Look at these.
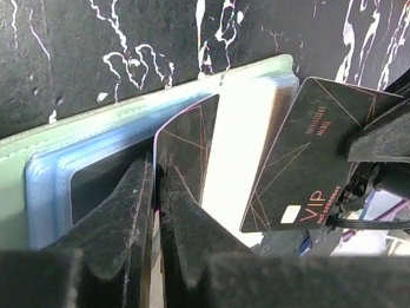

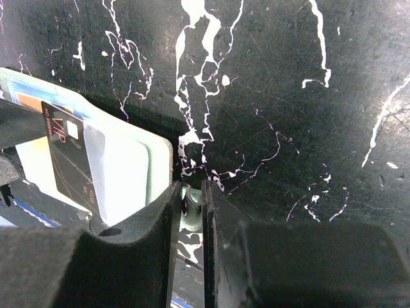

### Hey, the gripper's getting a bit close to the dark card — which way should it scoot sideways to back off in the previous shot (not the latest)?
left

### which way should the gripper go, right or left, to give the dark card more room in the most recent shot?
right

